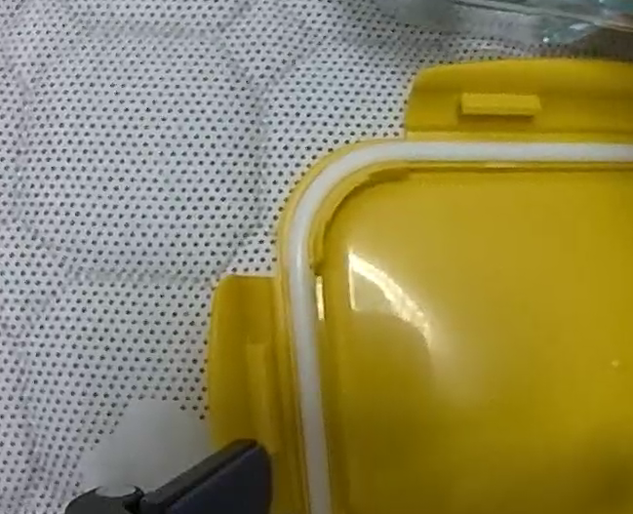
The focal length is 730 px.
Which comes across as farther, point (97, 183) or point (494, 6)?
point (97, 183)

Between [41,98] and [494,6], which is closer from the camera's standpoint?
[494,6]

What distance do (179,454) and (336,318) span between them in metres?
0.057

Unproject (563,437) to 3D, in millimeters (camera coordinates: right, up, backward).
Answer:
(70, -53, -199)

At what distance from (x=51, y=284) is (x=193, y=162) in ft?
0.174

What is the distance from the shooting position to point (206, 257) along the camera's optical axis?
0.203 m

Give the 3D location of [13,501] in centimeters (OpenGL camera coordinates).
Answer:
(-8.9, -6.6, -18.6)

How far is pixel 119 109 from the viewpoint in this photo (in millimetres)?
205

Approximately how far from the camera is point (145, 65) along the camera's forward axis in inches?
8.20

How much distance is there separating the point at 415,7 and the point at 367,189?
0.067 m

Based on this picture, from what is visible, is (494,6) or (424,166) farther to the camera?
(424,166)

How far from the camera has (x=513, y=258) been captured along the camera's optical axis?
20.5 centimetres

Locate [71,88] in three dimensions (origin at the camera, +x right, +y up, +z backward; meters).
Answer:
(-0.075, 0.049, -0.205)

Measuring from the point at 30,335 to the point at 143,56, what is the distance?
0.086 m

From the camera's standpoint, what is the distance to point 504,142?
206mm

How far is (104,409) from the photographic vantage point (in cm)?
19.3

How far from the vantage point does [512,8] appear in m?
0.182

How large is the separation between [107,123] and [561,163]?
13.4 centimetres

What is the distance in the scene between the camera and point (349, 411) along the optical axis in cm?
19.5

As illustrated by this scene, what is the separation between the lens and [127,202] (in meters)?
0.202

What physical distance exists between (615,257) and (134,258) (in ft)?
0.464
